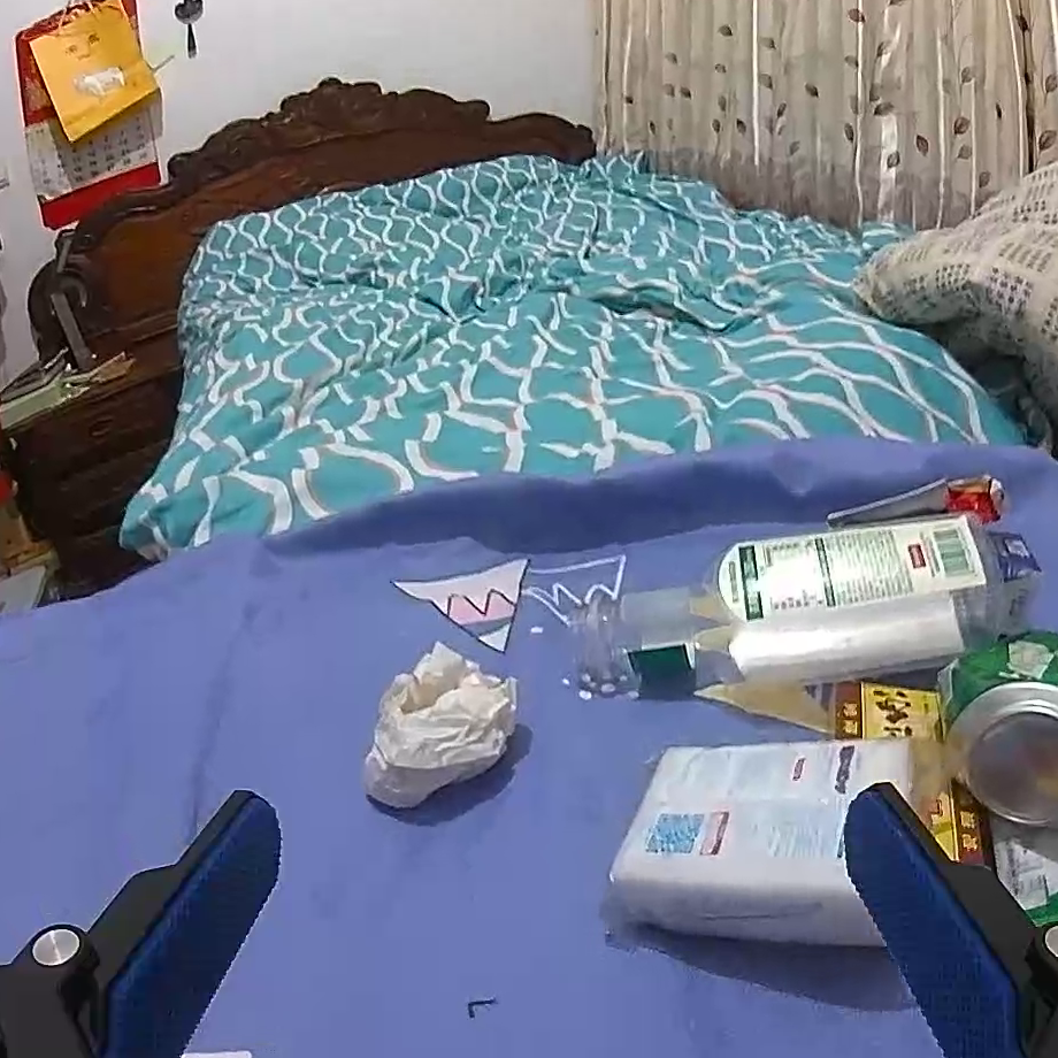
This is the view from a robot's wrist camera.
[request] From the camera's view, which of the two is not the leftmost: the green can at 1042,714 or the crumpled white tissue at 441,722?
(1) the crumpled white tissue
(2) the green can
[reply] 2
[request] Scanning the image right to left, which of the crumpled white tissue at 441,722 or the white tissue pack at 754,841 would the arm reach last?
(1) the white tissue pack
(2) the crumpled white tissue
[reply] 2
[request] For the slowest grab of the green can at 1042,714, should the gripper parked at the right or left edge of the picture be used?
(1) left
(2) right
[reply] 1
